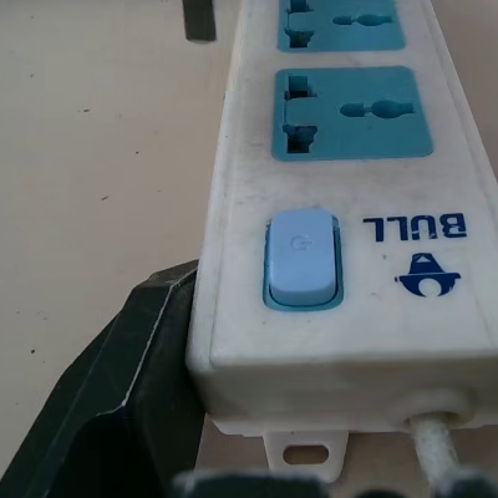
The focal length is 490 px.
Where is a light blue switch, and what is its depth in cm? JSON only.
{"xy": [300, 267], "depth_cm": 7.4}
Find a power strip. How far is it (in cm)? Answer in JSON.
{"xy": [366, 301], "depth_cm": 7.3}
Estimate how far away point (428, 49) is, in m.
0.117
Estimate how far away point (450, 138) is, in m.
0.096
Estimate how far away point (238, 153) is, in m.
0.095
